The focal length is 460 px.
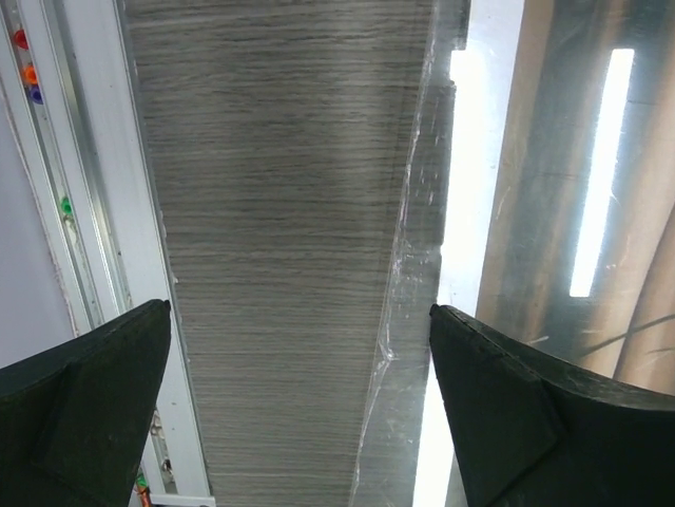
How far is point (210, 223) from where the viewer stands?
0.187 meters

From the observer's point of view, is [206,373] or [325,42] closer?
[325,42]

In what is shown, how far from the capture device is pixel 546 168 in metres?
0.173

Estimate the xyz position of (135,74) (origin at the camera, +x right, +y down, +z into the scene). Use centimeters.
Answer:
(-7.5, -6.7, 16.5)

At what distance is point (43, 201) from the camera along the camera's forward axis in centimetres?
23.2

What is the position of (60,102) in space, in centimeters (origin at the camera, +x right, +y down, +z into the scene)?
(-11.5, -6.3, 18.1)

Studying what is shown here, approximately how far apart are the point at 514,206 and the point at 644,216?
0.049 metres

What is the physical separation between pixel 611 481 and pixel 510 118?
13.1cm

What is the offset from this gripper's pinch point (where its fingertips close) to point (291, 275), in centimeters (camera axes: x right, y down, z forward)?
(-0.7, -0.9, 4.7)

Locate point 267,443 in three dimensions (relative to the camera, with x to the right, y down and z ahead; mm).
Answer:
(-37, 100, 238)

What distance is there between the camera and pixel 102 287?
22.3 centimetres

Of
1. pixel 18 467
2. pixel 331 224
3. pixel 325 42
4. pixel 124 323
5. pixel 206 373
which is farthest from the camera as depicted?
pixel 206 373

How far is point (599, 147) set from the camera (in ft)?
0.554

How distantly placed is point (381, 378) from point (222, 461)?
0.344 feet

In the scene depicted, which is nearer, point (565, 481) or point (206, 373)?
point (565, 481)

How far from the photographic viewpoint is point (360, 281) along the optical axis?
195 mm

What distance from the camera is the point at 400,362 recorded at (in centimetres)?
21.2

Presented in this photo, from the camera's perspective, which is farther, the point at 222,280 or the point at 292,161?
the point at 222,280

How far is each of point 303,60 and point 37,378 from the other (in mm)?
129

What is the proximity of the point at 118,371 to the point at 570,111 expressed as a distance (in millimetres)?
165

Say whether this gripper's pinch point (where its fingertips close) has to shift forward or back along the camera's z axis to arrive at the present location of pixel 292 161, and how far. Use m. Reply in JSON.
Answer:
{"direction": "forward", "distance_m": 0.026}

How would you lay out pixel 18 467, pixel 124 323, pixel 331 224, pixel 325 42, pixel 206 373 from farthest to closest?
pixel 206 373 → pixel 331 224 → pixel 325 42 → pixel 124 323 → pixel 18 467

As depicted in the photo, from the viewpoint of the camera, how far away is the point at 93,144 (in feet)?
0.607

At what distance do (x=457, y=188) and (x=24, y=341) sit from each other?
22.8 centimetres

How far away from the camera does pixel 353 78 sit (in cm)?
16.2

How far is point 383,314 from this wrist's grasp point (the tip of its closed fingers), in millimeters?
62

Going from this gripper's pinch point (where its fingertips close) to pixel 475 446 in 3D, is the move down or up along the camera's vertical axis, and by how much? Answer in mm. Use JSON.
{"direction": "down", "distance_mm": 27}
